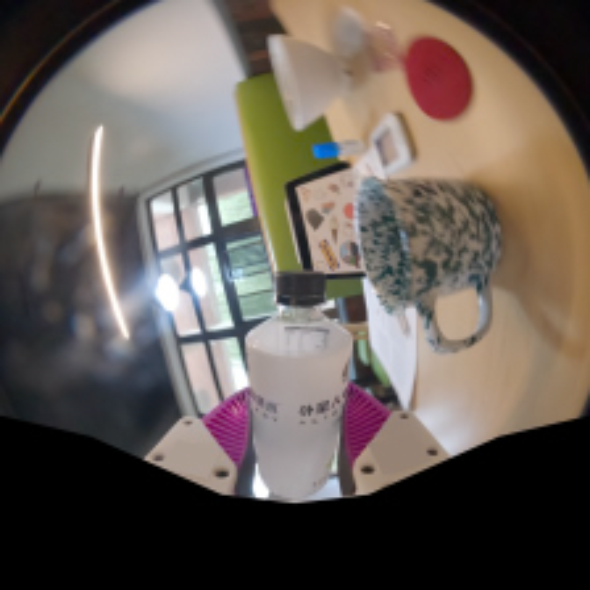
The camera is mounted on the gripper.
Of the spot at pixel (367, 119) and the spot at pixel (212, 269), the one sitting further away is the spot at pixel (212, 269).
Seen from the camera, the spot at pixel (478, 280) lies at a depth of 4 inches.
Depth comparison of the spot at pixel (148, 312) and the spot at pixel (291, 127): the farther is the spot at pixel (148, 312).
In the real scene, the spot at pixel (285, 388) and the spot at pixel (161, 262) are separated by 138 inches, point to point.
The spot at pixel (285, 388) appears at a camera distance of 4 inches.
